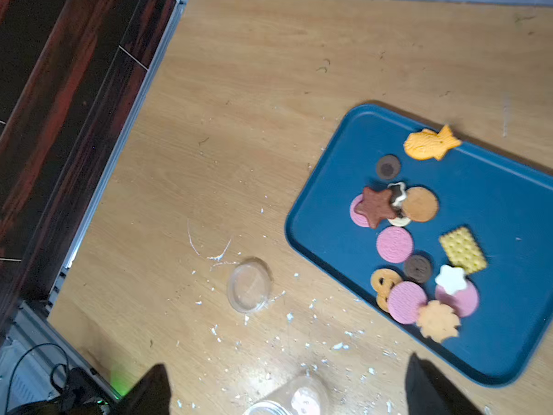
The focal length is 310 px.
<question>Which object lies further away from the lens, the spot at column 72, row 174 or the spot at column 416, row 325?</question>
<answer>The more distant is the spot at column 72, row 174.</answer>
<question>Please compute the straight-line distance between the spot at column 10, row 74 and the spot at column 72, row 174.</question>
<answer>I'd say 0.195 m.</answer>
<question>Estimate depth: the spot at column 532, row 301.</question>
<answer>Somewhere near 0.320 m.</answer>
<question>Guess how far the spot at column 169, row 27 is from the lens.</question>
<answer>The depth is 0.698 m.</answer>
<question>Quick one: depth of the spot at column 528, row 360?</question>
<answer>It's about 0.304 m away.</answer>
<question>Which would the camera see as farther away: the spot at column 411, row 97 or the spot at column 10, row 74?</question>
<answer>The spot at column 10, row 74 is further away.</answer>
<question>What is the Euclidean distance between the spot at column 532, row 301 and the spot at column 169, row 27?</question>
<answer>roughly 0.790 m</answer>
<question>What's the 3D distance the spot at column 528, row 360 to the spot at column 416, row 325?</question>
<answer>~0.105 m</answer>
